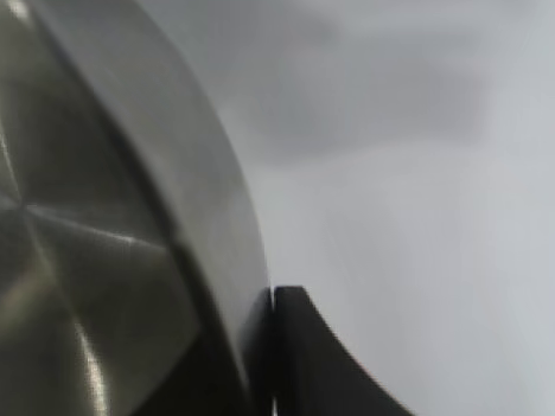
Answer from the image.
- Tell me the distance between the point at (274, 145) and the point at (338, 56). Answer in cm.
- 3.9 centimetres
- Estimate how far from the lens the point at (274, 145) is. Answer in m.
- 0.221 metres
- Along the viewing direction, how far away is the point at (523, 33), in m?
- 0.190 metres
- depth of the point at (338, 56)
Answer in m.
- 0.208 metres
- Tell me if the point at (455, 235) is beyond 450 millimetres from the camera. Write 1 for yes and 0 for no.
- 0
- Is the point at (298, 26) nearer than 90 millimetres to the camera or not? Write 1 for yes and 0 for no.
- 0
